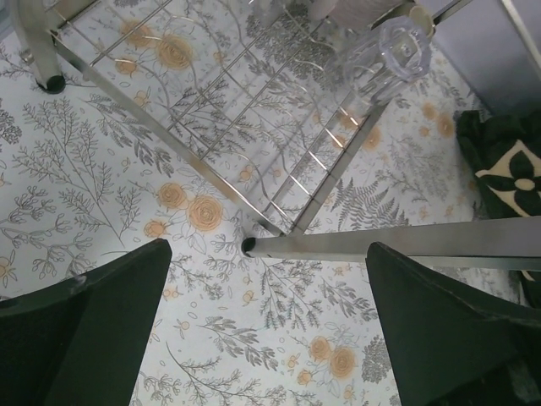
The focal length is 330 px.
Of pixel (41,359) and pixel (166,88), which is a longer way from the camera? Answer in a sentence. The farther one is pixel (166,88).
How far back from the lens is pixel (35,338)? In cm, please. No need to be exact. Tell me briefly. 7 centimeters, roughly.
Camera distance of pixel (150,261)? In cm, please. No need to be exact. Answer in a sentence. I'd say 13 centimeters.
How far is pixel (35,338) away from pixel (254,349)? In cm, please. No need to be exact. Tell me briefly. Estimated: 33 centimeters.
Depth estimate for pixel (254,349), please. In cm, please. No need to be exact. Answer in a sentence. The camera is 37 centimeters from pixel (254,349).
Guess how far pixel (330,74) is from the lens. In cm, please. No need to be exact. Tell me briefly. 45 centimeters or so.
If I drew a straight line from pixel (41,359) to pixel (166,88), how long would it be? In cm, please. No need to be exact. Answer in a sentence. That's roughly 33 centimeters.
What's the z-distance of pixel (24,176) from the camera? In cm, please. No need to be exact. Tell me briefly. About 30 centimeters from the camera.
